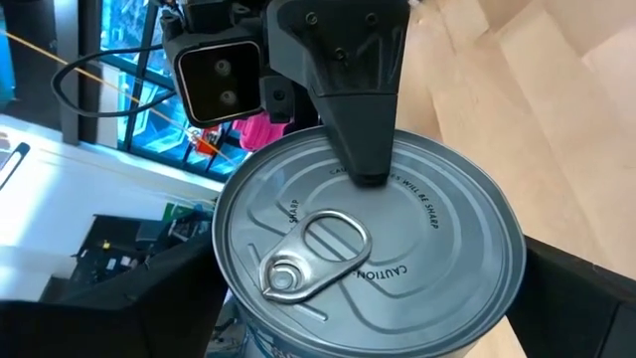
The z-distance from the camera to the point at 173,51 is fifteen centimetres.
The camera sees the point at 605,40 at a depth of twenty-six centimetres.
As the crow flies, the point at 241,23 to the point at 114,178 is four hundred thirty centimetres.
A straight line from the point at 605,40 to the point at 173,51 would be thirty-three centimetres long.
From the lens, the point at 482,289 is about eight centimetres away.
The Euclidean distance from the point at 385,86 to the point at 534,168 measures twenty-three centimetres.
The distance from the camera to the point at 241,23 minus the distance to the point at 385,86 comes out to five centimetres.
